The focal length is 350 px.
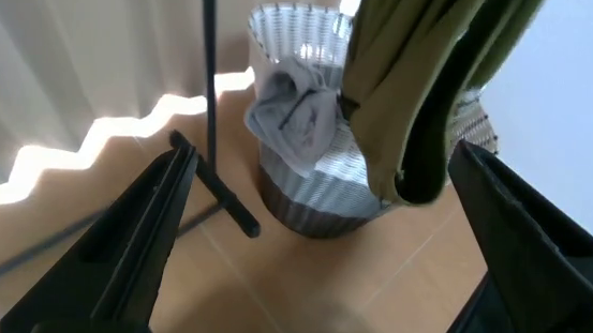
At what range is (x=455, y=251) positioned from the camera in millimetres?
1004

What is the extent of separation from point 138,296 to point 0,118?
841 mm

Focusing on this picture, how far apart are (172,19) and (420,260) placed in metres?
0.90

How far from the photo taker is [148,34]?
2.704ft

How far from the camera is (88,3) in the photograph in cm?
68.3

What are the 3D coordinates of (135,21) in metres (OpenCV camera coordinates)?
(-0.358, -0.323, 0.775)

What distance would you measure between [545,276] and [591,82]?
0.98 metres

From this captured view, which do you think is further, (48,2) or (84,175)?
(84,175)

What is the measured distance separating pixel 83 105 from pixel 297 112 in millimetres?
593

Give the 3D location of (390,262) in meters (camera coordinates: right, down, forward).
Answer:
(0.253, 0.260, 0.938)

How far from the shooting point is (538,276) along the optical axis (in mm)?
131

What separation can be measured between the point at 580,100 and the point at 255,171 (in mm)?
861

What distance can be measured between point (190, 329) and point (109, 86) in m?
0.60

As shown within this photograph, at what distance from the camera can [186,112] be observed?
3.426 ft

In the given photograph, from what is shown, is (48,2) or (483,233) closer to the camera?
(483,233)

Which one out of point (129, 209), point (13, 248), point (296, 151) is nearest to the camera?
point (129, 209)

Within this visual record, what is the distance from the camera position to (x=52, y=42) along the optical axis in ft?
2.25

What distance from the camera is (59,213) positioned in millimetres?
833

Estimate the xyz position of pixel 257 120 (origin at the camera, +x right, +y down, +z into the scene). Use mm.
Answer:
(-65, -77, 584)

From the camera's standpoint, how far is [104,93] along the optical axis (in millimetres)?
851

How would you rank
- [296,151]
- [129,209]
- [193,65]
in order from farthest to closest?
[193,65], [296,151], [129,209]

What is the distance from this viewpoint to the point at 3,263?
2.471 feet

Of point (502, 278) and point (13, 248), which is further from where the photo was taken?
point (13, 248)
